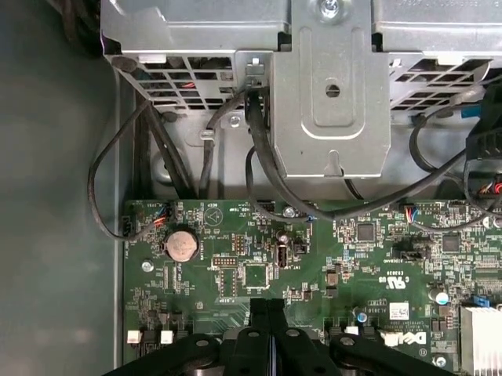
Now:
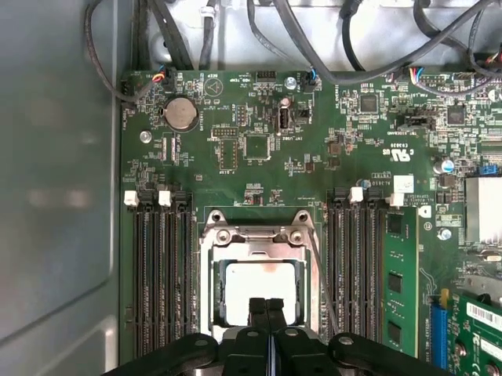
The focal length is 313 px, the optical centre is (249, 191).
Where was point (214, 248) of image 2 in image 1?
out of view
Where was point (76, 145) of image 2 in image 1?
[81, 309]
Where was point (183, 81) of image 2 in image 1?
[184, 211]
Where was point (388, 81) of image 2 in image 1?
[385, 209]
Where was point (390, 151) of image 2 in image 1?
[386, 279]
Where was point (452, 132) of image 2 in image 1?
[447, 259]
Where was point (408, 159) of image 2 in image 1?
[403, 286]
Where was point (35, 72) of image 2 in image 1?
[42, 277]
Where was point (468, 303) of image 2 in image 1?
out of view
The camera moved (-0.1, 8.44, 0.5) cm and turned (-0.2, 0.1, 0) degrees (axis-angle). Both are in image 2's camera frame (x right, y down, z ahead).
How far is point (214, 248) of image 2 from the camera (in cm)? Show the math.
Match in image 1: out of view, so can't triangulate
Depth by eye ≈ 19.5 cm
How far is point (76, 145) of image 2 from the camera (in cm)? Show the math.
Match in image 1: (81, 309)
Lens distortion: small
With the camera's turn undone = (81, 309) rotated by (0.2, -0.1, 0) degrees = (81, 308)
Disparity in y = 308 - 145 = 163 px
Pixels from centre = 308 - 191 = 117 px
Depth = (focal length × move down - pixels from centre × move ahead) / disparity = (313 × 8.44 - 117 × 0.5) / 163 = (2641.72 - 58.5) / 163 = 2583.22 / 163 = 15.8 cm
